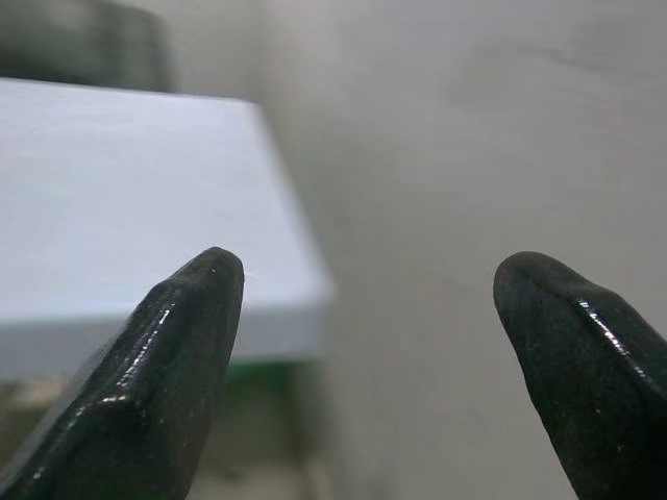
In camera coordinates, the spot at pixel <522, 80> has a depth of 31 centimetres.
The distance between the camera and the spot at pixel <567, 425> comes out to 7 centimetres.
The distance from the camera to the spot at pixel <306, 19> is 94 centimetres.
Comparing the spot at pixel <109, 246> and the spot at pixel <118, 295>, the smaller distance from the camera belongs to the spot at pixel <118, 295>.
